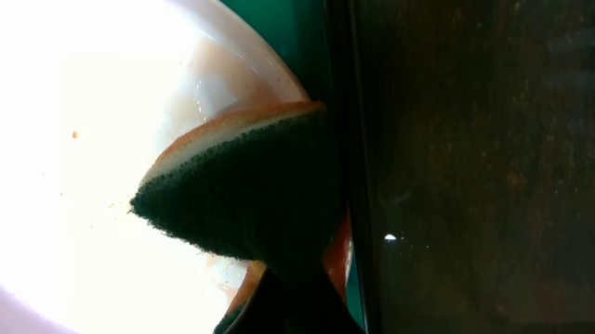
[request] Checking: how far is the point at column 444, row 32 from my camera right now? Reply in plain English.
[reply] 98 mm or so.
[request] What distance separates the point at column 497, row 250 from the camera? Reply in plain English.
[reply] 125 mm, roughly.
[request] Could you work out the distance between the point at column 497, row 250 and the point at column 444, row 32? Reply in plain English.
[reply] Around 91 mm.
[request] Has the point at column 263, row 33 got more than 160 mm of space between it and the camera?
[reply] Nope.
